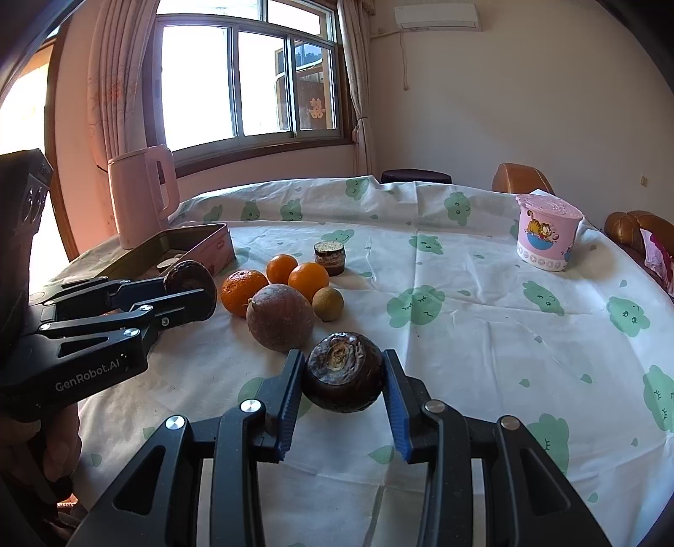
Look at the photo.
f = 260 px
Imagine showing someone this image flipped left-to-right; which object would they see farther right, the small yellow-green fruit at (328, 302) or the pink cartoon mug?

the small yellow-green fruit

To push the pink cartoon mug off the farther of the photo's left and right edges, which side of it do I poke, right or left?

right

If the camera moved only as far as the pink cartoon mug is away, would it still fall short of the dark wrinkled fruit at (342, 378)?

no

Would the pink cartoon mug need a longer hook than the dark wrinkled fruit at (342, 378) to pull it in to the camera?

yes

